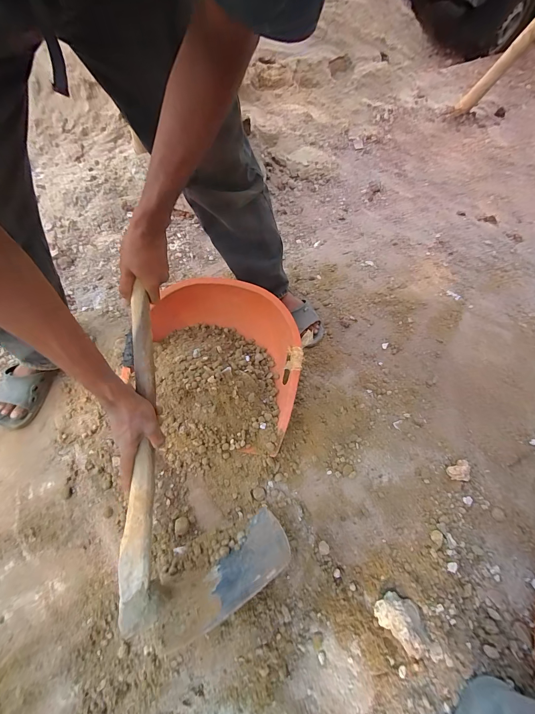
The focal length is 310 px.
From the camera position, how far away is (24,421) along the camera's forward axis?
74.8 cm

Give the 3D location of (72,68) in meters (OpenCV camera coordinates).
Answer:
(-0.744, -1.099, 1.165)

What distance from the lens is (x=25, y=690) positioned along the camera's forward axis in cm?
51.3

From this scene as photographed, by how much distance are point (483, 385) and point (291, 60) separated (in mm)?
1624

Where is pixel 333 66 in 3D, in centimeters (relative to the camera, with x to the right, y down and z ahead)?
(36.3, -159.3, 167.9)

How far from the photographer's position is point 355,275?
106.4 cm

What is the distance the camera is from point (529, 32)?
4.660 ft

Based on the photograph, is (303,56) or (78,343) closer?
(78,343)

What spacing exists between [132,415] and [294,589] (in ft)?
1.520

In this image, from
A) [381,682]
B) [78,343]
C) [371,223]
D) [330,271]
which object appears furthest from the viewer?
[371,223]

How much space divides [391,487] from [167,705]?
22.64 inches

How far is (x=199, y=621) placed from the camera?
44.2 cm

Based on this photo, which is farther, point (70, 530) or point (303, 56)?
point (303, 56)

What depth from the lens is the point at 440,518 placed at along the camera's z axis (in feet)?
2.315

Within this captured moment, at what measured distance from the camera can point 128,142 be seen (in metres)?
1.160

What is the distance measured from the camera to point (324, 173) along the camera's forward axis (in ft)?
4.492

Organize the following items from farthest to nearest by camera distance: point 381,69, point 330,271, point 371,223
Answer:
point 381,69
point 371,223
point 330,271

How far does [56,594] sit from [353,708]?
56.8 cm

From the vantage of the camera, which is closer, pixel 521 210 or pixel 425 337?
pixel 425 337

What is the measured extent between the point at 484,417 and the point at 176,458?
0.818 metres

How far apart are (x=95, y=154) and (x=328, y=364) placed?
1.173 m

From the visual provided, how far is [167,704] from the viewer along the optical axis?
0.503 meters

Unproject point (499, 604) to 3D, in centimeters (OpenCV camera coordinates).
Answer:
(48.2, 51.3, 63.4)
